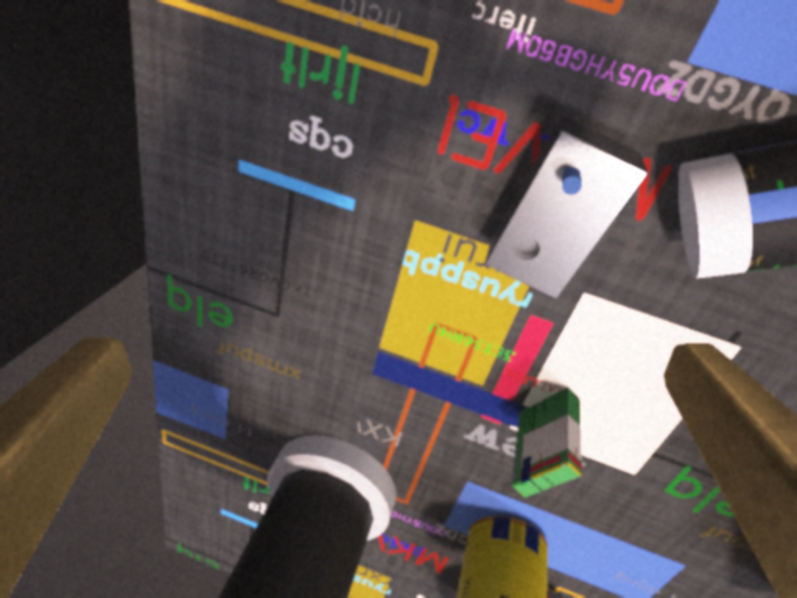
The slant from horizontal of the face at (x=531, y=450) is 90 degrees.
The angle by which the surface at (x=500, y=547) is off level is 90 degrees.
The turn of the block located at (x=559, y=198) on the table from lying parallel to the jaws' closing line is 69 degrees.
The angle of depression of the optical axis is 54 degrees.
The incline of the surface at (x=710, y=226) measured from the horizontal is 18 degrees.
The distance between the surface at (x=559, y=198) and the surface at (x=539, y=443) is 5 in.
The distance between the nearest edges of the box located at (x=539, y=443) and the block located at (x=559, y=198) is 3 in.
